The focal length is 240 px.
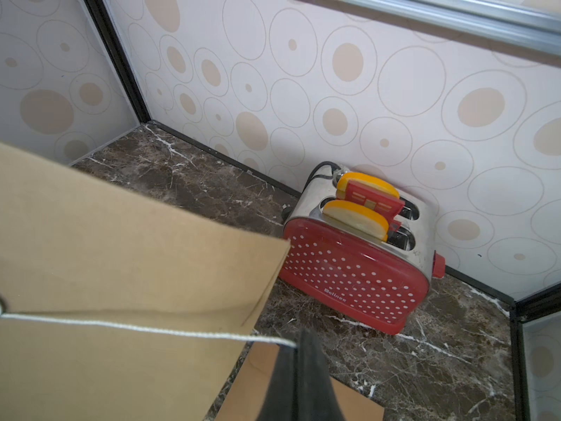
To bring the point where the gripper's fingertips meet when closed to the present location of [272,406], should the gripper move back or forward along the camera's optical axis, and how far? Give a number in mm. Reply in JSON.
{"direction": "back", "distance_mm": 35}

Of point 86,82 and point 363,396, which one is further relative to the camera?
point 86,82

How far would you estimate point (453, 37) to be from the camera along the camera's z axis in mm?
309

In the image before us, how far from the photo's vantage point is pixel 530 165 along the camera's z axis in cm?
34.5

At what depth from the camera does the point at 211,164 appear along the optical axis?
0.710m

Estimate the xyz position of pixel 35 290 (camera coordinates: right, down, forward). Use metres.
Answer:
(-0.100, 0.031, 0.105)

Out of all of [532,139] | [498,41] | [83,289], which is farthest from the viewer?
[532,139]

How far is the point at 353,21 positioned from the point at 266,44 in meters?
0.181

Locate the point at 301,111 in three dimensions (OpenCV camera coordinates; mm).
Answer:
(48, -208, 525)

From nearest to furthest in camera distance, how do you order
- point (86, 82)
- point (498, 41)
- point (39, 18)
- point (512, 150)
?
point (498, 41)
point (512, 150)
point (39, 18)
point (86, 82)

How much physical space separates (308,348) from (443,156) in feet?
1.525

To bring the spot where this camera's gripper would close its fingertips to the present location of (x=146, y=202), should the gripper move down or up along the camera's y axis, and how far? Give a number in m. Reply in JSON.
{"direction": "up", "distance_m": 0.053}

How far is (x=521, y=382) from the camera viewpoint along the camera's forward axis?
41.0 centimetres

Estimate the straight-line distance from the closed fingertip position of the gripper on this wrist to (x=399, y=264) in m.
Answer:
0.277

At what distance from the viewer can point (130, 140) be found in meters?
0.756

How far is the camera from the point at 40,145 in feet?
2.196

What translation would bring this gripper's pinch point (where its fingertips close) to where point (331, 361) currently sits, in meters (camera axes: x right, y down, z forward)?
(0.084, 0.201, 0.321)

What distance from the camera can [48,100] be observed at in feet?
2.121

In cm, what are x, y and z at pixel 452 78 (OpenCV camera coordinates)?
(26.3, -18.9, 33.7)

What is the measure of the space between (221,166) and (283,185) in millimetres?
190

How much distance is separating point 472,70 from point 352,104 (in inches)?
7.51

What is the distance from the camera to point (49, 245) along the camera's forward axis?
98 mm

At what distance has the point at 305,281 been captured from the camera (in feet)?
1.498

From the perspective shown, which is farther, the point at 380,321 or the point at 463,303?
the point at 463,303

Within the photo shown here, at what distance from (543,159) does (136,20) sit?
899 mm

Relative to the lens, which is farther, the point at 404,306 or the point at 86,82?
the point at 86,82

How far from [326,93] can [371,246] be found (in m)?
0.303
